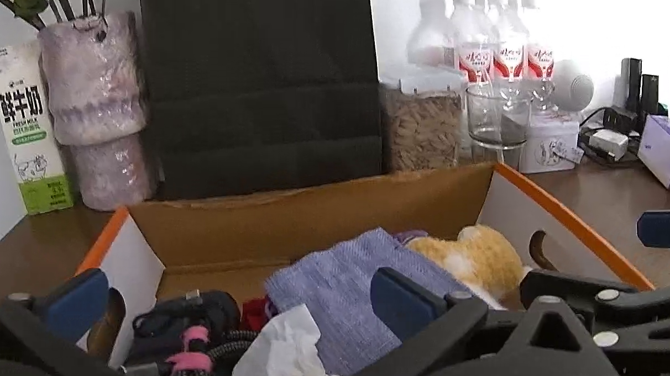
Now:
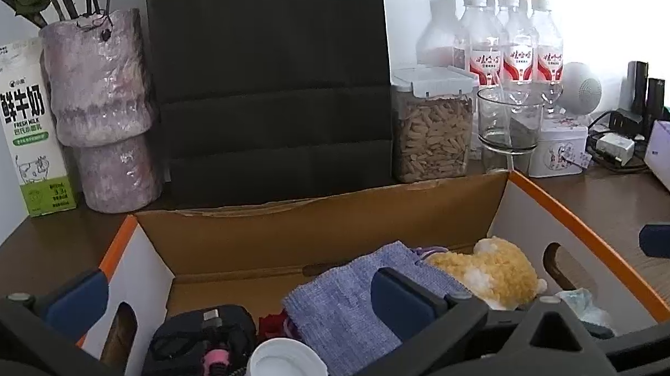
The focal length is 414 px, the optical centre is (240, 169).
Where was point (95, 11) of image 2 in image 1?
[91, 13]
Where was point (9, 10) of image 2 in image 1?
[9, 12]
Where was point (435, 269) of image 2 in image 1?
[416, 255]
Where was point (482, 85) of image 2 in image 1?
[471, 82]
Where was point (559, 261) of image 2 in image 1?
[545, 248]
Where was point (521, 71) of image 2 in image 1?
[511, 68]
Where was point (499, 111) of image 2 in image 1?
[489, 107]
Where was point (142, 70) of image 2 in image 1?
[137, 70]
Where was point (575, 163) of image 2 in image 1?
[567, 158]
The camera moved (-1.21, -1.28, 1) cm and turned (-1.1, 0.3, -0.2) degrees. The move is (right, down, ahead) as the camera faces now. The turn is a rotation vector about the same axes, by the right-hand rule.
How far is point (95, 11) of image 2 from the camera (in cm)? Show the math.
Match in image 1: (91, 13)
Lens distortion: too large to triangulate
Depth by eye ≈ 41.1 cm
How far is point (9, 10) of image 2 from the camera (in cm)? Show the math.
Match in image 1: (9, 12)
Lens distortion: too large to triangulate
Depth by eye ≈ 51.8 cm
